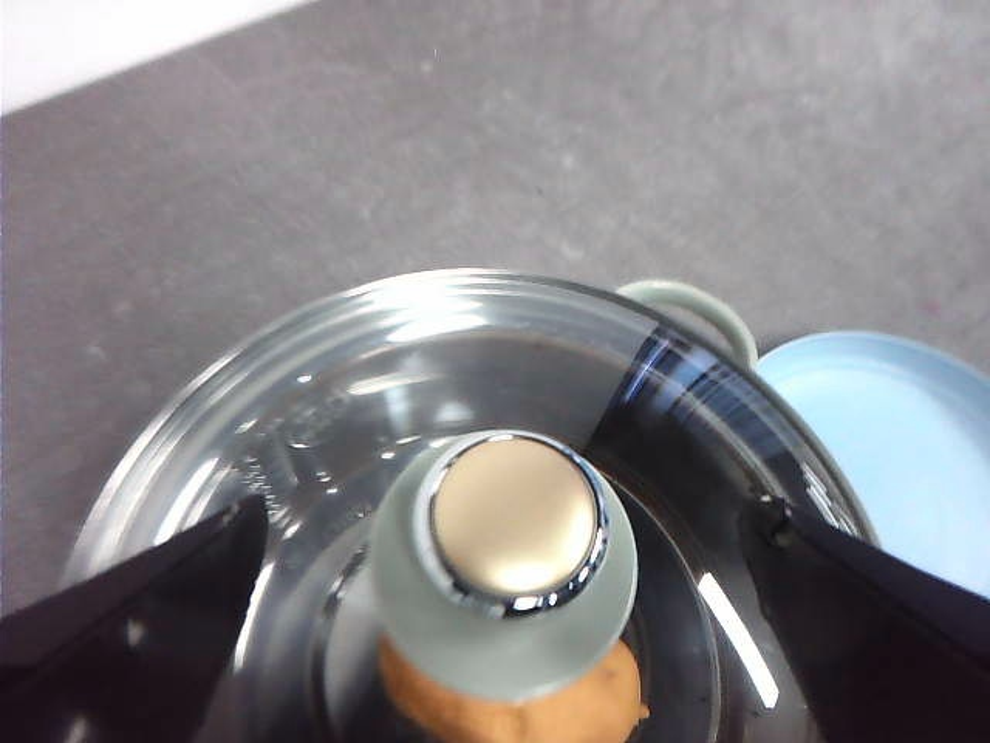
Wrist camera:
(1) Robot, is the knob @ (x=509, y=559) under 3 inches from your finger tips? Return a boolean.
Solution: True
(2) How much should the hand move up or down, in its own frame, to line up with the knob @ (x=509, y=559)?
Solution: 1.0 inches down
